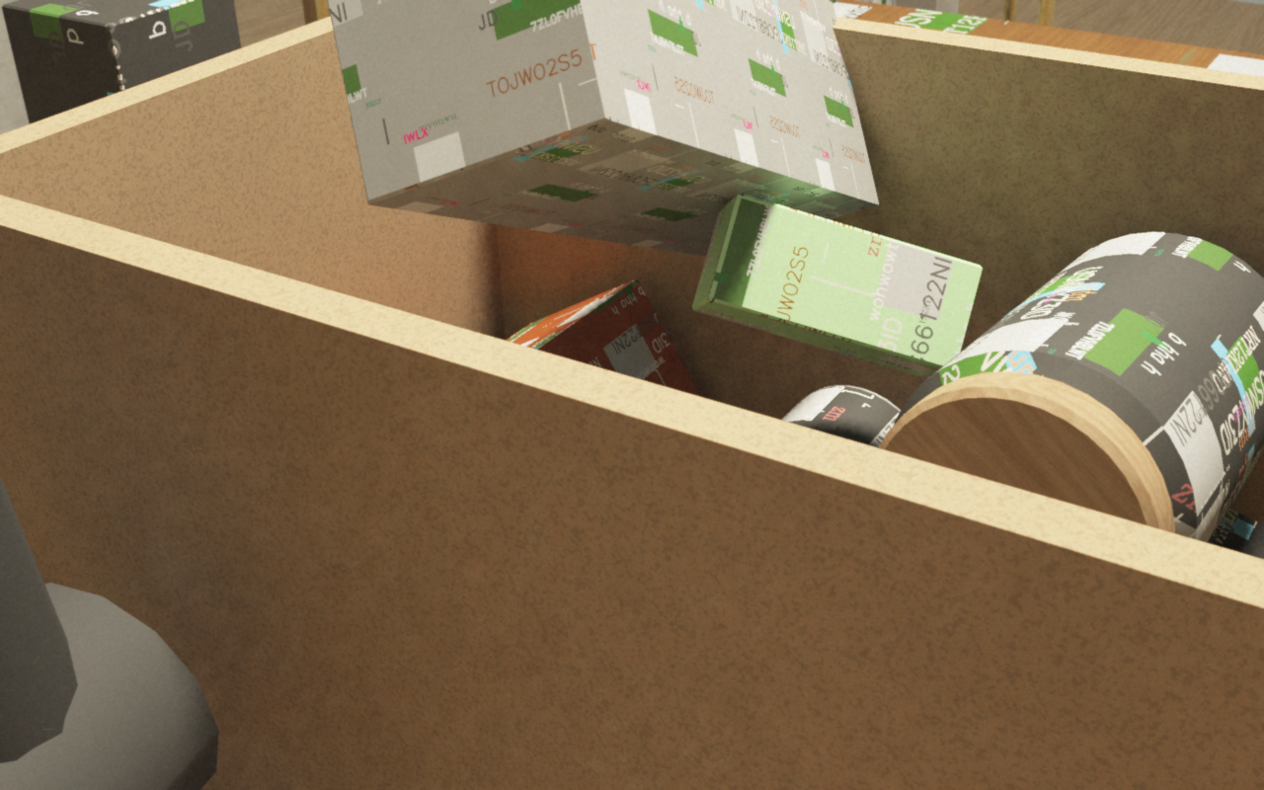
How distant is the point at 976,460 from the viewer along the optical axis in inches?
13.88

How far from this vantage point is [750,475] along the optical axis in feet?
0.86

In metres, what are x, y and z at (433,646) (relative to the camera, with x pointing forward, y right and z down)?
(0.338, -0.046, 0.058)

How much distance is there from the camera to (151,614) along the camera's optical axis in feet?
1.32

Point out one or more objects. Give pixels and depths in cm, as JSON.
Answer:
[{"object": "box", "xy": [601, 113], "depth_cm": 31.4}]

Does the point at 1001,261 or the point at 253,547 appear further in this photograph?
the point at 1001,261

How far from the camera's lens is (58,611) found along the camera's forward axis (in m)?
0.34

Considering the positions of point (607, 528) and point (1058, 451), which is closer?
point (607, 528)

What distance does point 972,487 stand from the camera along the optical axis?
249mm

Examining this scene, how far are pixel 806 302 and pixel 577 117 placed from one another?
118 millimetres

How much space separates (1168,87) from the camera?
438 millimetres

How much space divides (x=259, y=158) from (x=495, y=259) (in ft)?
0.48

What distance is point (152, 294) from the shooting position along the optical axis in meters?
0.34

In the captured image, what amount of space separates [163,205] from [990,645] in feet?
1.01

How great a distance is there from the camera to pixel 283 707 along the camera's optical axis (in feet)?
1.27

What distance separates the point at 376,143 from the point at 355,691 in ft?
0.44

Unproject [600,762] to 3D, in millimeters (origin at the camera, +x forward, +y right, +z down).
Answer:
(323, -7, 81)

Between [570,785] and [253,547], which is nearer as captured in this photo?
[570,785]
